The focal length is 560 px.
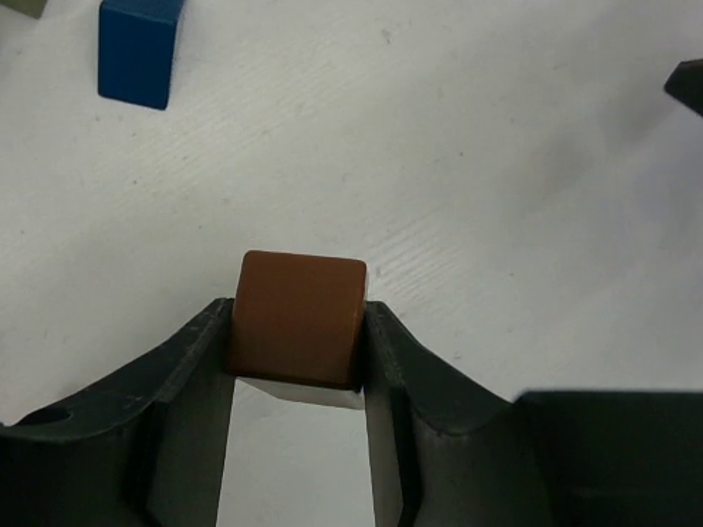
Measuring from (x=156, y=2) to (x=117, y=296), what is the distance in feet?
0.41

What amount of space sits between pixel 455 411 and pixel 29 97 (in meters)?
0.23

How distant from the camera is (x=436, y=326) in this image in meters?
0.28

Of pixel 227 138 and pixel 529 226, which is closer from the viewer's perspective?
pixel 227 138

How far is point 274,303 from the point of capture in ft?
0.44

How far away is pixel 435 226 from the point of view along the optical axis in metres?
0.28

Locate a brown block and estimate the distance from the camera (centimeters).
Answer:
[300,313], 13.4 centimeters

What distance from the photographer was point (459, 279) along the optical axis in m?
0.28

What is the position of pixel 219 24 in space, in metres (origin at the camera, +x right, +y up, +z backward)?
(-0.060, 0.108, -0.243)

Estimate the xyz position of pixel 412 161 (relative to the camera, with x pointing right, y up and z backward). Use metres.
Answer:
(0.030, 0.050, -0.272)

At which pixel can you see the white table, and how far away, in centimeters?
(500, 144), 28.6 centimeters

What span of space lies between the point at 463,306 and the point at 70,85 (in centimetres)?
20.8

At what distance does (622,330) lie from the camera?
12.21 inches

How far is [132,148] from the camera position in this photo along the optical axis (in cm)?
23.4

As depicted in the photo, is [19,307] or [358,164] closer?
[19,307]

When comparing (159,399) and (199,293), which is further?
(199,293)

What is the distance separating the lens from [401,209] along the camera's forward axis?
0.889ft

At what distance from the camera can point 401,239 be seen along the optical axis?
0.891ft

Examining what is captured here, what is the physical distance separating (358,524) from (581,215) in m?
0.20
